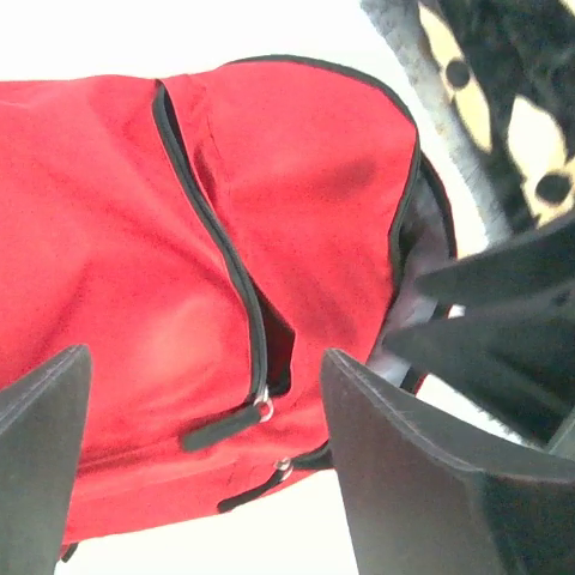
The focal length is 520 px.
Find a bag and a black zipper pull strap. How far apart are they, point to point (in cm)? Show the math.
Bag: at (186, 222), depth ≈ 27.4 cm
Black zipper pull strap: at (285, 466), depth ≈ 31.4 cm
Gap across the image ≈ 15.5 cm
Depth gap = 31.4 − 27.4 = 4.0 cm
Distance = √(gap across the image² + depth gap²) = √(15.5² + 4.0²) = 16.0 cm
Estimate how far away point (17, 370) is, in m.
0.282
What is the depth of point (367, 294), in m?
0.400
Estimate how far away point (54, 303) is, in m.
0.281
